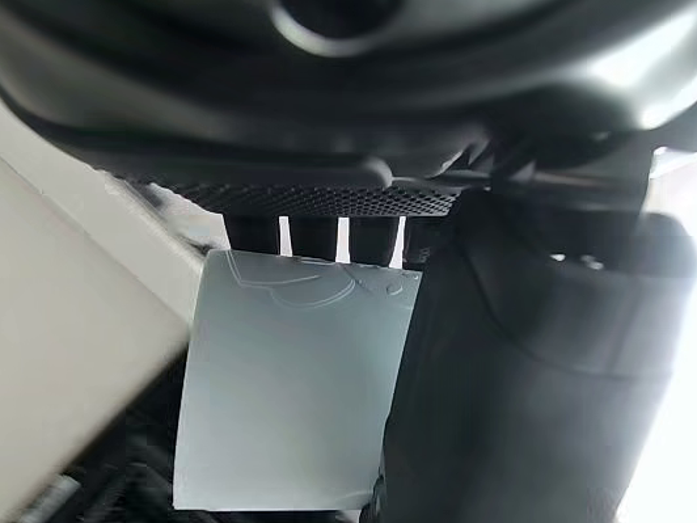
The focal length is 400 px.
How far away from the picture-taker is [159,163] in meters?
0.061

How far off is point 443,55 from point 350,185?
0.024 metres

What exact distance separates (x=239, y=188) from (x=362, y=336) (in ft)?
0.153

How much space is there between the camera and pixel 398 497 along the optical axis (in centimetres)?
8.2

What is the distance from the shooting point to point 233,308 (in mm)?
102

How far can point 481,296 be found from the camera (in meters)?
0.061

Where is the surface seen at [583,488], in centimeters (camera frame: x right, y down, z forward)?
(3.9, 3.8, 6.4)

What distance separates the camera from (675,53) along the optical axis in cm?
4.5

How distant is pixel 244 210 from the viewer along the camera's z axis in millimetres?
99

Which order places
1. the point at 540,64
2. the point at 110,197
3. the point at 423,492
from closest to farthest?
the point at 540,64 → the point at 423,492 → the point at 110,197

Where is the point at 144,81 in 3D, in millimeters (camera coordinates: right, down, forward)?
(-25, -22, 50)

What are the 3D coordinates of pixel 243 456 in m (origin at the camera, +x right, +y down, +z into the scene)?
(-0.025, 0.047, 0.094)

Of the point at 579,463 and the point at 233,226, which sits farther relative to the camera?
the point at 233,226

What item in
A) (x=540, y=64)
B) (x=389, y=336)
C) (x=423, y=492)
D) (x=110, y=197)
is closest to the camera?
(x=540, y=64)

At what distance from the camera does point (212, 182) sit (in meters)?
0.066

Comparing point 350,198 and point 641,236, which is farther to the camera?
point 350,198

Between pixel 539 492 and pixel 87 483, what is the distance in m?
0.460

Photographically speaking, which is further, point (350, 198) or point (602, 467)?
point (350, 198)

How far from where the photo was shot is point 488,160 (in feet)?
0.206

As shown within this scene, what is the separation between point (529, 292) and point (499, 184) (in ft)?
0.056

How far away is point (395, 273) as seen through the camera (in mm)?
115

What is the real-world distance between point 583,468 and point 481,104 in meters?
0.059

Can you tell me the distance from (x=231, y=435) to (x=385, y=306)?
49 millimetres
